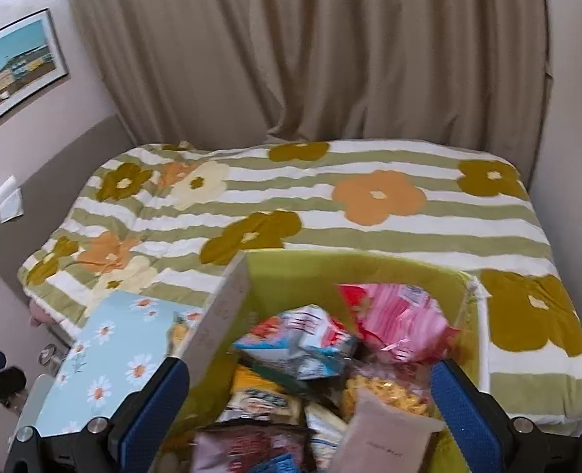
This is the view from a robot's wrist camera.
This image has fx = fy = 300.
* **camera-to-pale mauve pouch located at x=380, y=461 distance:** 0.16 metres
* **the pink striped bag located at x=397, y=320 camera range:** 0.22 metres
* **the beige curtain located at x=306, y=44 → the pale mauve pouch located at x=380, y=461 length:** 1.33 metres
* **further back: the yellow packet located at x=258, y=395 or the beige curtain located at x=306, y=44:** the beige curtain
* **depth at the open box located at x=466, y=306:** 0.24 metres
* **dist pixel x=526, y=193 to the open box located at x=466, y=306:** 0.81 metres
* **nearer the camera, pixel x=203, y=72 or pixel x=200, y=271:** pixel x=200, y=271
